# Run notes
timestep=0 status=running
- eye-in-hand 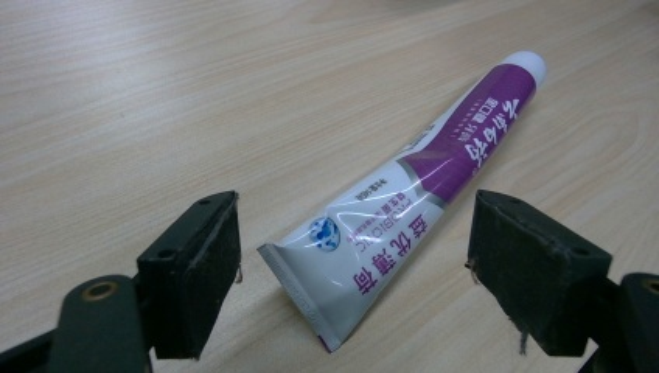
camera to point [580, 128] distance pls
The camera is 0.209 meters from point [580, 128].
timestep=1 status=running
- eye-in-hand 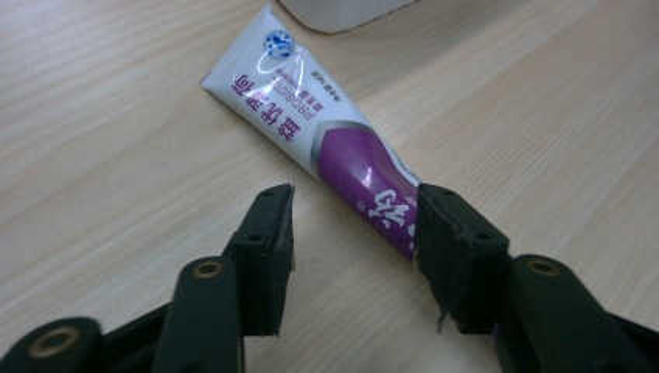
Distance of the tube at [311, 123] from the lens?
Roughly 0.130 meters from the viewpoint.
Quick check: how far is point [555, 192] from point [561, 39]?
Close to 0.109 meters.
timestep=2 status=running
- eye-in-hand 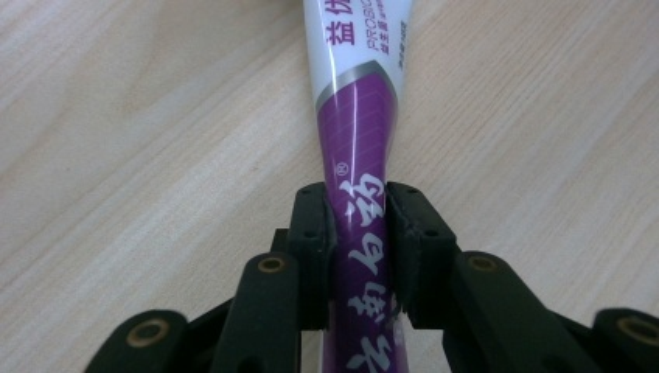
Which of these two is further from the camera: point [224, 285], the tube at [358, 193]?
Probably point [224, 285].
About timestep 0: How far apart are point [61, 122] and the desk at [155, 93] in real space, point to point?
Approximately 0.046 meters.
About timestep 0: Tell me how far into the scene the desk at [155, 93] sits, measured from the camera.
The camera is 0.183 meters from the desk at [155, 93].
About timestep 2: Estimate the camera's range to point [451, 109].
That's 0.129 meters.
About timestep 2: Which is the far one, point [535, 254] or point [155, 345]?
Point [535, 254] lies farther out.
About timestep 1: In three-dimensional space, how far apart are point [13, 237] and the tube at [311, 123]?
My estimate is 0.113 meters.
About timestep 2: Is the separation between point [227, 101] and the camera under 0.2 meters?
yes
